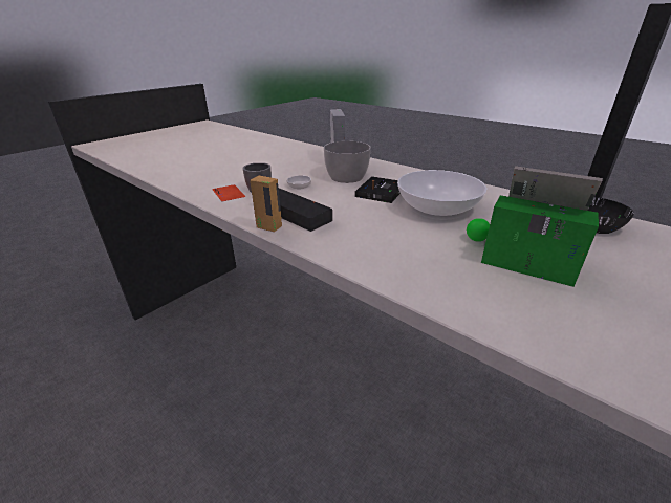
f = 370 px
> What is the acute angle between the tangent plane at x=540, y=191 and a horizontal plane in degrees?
62
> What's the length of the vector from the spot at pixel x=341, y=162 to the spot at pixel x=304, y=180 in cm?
10.3
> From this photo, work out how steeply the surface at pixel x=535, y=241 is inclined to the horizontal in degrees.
90
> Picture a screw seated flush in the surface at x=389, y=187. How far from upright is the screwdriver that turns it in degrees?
1
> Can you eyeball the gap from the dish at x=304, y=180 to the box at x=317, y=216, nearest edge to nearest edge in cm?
5.6
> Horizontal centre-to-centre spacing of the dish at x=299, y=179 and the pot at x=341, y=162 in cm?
12.5
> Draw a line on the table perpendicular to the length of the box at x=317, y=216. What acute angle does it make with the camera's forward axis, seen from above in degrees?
43
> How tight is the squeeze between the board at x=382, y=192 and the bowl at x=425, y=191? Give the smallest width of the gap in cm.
2.1
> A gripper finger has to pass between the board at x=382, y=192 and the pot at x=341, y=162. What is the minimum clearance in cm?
1.9
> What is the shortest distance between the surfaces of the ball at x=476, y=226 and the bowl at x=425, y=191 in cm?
4.1
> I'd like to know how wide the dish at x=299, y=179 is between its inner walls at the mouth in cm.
5.4
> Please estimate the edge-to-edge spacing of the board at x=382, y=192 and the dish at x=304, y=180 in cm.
11.7
